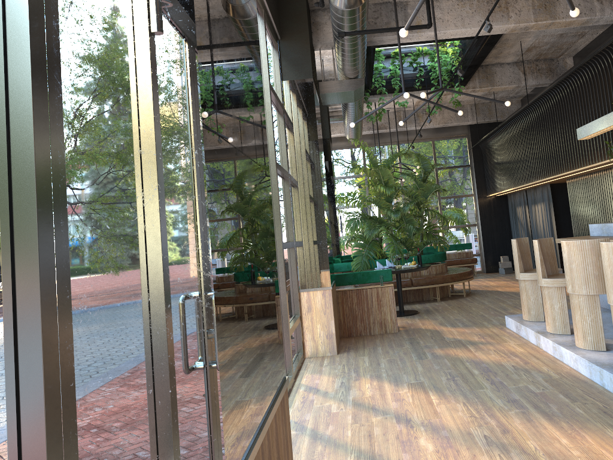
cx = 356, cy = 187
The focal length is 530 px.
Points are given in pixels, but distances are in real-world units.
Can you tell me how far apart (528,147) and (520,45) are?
2.20 metres

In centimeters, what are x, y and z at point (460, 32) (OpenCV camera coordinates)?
(141, -213, 729)

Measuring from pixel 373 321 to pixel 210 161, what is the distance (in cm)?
610

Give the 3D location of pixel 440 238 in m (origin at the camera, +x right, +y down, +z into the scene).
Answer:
(1.68, 1.03, 10.72)

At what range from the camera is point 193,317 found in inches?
50.6

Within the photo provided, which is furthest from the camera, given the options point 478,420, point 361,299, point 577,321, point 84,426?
point 361,299

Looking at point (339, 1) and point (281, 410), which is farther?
point (339, 1)

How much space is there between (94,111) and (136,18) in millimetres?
259

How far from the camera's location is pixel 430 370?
5076 mm

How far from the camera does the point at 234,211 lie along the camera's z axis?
62.9 inches

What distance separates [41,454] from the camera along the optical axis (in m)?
1.19

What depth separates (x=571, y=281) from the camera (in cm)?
481

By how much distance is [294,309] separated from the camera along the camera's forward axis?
6.08 m

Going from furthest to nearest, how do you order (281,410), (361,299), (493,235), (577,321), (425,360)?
(493,235)
(361,299)
(425,360)
(577,321)
(281,410)

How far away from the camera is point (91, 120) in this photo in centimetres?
133

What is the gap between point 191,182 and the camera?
51.7 inches

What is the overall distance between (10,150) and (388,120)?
41.3 feet

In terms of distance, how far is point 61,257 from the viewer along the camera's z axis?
1298 millimetres

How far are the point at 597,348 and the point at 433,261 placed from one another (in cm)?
555

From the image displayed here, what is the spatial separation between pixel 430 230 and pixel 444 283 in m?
1.74

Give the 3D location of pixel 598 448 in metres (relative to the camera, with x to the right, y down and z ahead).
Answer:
(1.39, 1.50, 3.06)

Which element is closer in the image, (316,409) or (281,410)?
(281,410)

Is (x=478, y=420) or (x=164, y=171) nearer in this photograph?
(x=164, y=171)
